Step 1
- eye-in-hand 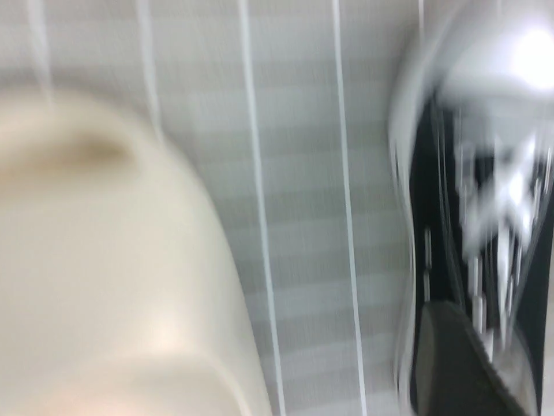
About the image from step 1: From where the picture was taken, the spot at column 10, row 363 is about 21.7 centimetres away.
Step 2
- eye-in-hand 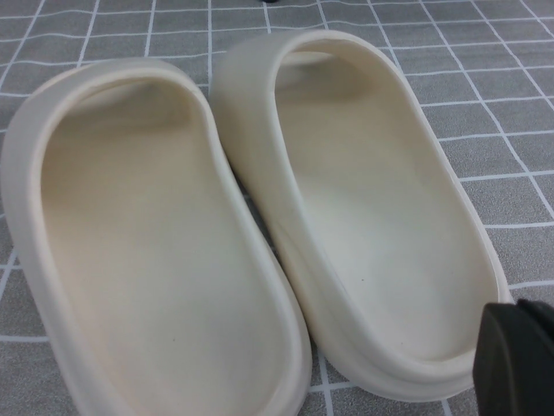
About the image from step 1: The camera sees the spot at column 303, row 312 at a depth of 31.2 centimetres.
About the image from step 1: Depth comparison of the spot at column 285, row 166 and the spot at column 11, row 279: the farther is the spot at column 285, row 166.
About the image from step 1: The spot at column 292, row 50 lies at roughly 28.9 centimetres from the camera.
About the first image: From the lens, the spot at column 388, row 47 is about 30.0 centimetres away.
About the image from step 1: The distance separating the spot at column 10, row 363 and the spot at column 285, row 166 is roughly 16.2 centimetres.
